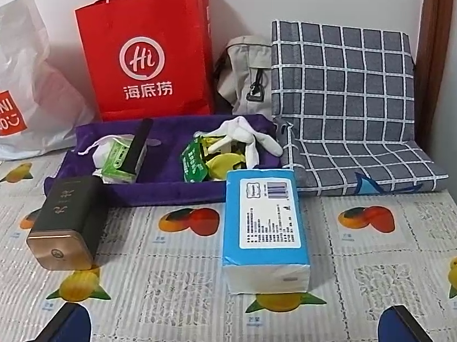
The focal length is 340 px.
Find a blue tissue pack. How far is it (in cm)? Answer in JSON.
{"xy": [266, 258], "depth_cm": 33.5}
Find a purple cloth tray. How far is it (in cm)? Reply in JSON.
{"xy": [159, 183], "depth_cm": 46.2}
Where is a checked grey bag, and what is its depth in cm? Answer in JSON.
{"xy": [342, 84], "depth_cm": 53.2}
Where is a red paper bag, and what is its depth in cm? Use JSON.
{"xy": [146, 44], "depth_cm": 53.5}
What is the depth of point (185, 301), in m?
0.36
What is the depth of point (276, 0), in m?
0.59
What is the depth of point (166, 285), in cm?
38.2
